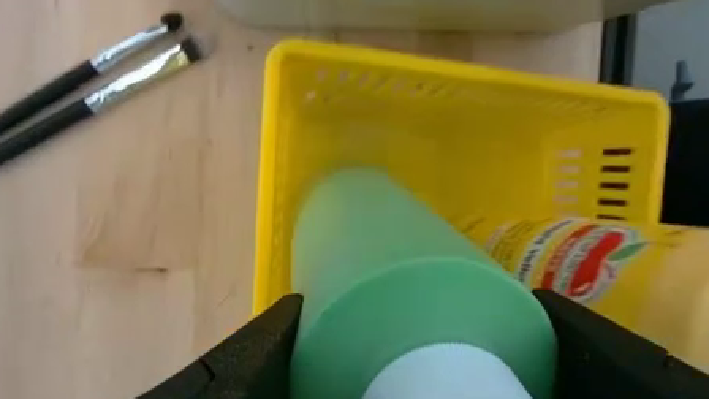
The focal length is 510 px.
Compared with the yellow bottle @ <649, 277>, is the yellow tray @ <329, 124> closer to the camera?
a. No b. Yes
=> a
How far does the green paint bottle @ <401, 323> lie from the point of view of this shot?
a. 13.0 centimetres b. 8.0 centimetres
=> b
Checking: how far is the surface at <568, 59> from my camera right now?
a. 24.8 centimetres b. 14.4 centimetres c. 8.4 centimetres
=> a
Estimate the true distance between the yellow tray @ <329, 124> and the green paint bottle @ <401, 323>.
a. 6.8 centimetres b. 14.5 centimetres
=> b
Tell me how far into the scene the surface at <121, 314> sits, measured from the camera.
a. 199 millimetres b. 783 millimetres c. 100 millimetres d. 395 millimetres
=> a
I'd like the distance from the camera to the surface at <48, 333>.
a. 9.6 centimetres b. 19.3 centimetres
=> b
